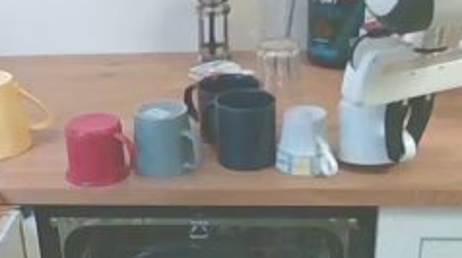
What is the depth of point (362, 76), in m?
0.908
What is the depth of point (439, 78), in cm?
95.4
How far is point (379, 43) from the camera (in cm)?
91.1
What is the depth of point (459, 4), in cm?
76.7
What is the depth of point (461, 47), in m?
0.933
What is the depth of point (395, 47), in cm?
91.0
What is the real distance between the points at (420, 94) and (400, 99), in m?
0.029
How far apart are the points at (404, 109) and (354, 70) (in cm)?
10.0
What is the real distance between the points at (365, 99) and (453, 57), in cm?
13.0
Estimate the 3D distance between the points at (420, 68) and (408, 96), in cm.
3.5
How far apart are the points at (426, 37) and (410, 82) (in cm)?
6.6
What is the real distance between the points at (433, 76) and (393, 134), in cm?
9.4
